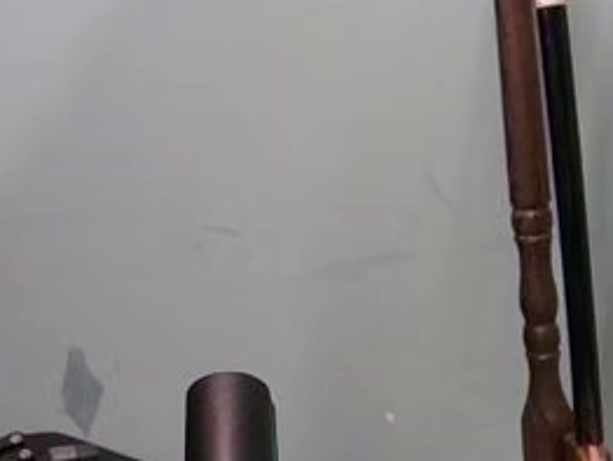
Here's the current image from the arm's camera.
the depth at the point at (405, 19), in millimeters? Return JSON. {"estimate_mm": 464}
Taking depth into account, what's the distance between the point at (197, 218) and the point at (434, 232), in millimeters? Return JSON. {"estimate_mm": 183}
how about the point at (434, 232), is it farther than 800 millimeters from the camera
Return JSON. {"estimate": false}
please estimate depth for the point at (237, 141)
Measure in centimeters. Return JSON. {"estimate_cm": 56.1}
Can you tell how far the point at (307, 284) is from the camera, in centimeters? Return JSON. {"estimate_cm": 54.3}
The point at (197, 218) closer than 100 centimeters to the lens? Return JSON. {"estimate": true}
